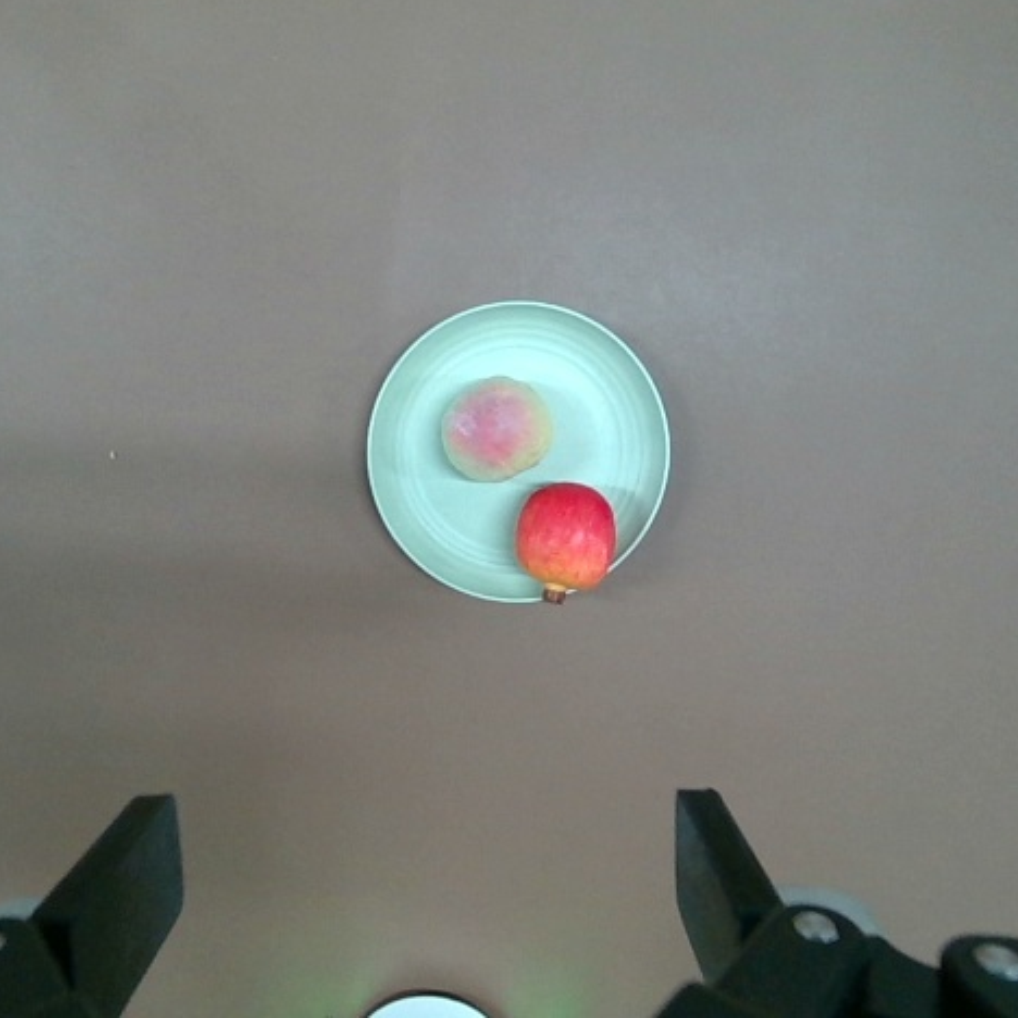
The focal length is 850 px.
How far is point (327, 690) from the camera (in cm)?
68.3
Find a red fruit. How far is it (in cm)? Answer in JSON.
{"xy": [568, 518], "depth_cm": 58.4}
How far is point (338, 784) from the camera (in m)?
0.697
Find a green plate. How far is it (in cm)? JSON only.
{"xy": [451, 523], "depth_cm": 64.9}
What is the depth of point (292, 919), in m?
0.720
